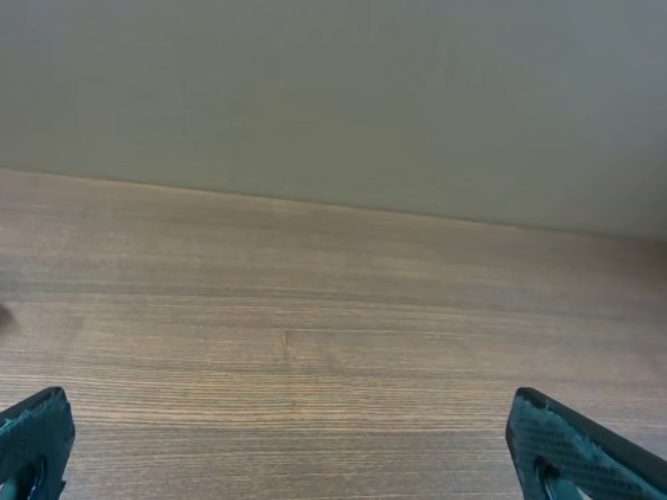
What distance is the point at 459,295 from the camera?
503 mm

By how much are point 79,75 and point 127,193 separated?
14.4cm

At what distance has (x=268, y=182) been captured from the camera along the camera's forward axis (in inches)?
24.08

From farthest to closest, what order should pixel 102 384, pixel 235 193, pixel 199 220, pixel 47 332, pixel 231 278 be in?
pixel 235 193 → pixel 199 220 → pixel 231 278 → pixel 47 332 → pixel 102 384

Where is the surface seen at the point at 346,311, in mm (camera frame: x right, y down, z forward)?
(11, 58, 430)

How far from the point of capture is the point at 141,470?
0.815 ft

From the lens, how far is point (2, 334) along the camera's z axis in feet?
1.004

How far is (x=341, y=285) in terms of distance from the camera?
0.467 m

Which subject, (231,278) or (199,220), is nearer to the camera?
(231,278)

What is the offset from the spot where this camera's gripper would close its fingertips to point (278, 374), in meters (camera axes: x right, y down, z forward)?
(-0.033, 0.060, 0.245)

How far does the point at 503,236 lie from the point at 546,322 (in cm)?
20.5

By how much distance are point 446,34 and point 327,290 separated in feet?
1.133

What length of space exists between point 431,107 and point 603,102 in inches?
9.64

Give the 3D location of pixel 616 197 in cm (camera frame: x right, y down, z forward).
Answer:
(44.0, -8.2, 74.2)

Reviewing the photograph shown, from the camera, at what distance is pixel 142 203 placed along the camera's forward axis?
0.525 metres

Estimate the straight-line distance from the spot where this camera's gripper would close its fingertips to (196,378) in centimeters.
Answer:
24.6

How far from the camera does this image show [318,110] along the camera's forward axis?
571mm

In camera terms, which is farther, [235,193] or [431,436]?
[235,193]

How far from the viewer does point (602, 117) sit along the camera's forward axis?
0.657 metres

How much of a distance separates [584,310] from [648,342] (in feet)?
0.213

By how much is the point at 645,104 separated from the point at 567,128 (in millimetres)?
110

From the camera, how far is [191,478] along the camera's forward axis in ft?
0.827

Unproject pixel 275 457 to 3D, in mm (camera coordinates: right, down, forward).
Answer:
(-36, 130, 278)

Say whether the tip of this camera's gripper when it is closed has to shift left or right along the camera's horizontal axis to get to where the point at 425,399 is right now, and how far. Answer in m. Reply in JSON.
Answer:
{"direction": "right", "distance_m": 0.080}

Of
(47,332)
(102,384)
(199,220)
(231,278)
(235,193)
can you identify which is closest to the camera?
(102,384)

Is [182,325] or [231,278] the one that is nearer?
[182,325]

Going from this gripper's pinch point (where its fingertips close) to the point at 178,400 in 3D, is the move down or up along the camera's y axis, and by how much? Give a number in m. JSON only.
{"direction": "down", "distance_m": 0.068}
